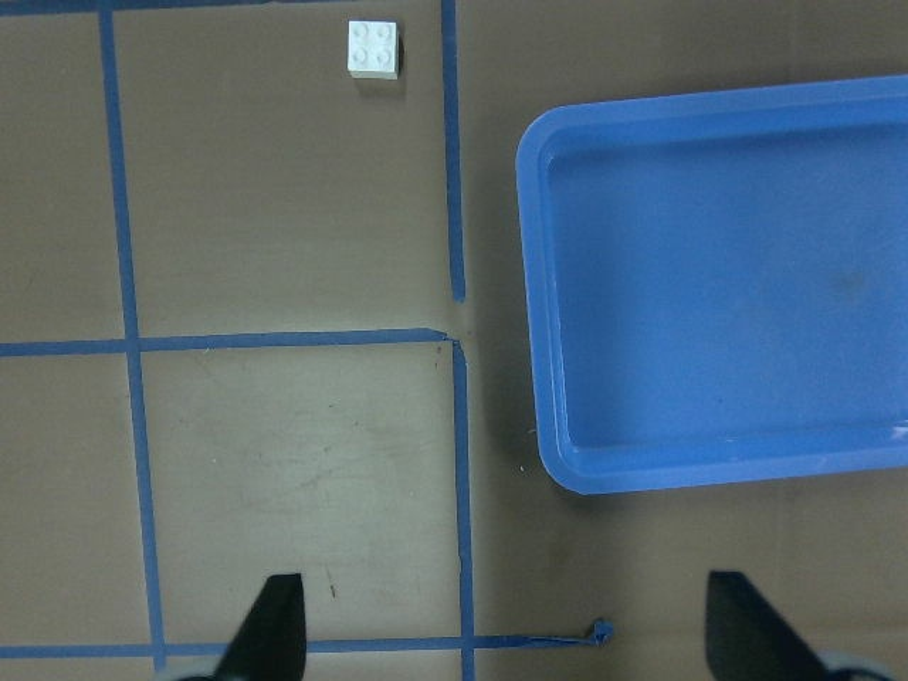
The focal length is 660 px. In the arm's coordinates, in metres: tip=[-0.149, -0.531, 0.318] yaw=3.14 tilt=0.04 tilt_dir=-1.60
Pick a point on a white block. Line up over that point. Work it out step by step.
White block: at (371, 46)
Going straight down, the gripper lands at: (477, 389)
Error right in the image: about -0.069 m
Error up in the image: about 0.240 m
Image right, in the arm's axes = (cos(yaw), sin(yaw)) = (cos(3.14), sin(3.14)) = (-1.000, 0.002)
Image up, in the arm's axes = (-sin(yaw), cos(yaw)) = (-0.002, -1.000)
Move = error right * image right + error up * image up = -0.069 * (-1.000, 0.002) + 0.240 * (-0.002, -1.000) = (0.069, -0.240) m
New position = tip + move = (-0.149, -0.531) + (0.069, -0.240) = (-0.080, -0.771) m
Distance to move = sqrt(0.069^2 + (-0.240)^2) = 0.250 m
Lined up before the move (within 0.02 m)? 0.250 >= 0.02, so no
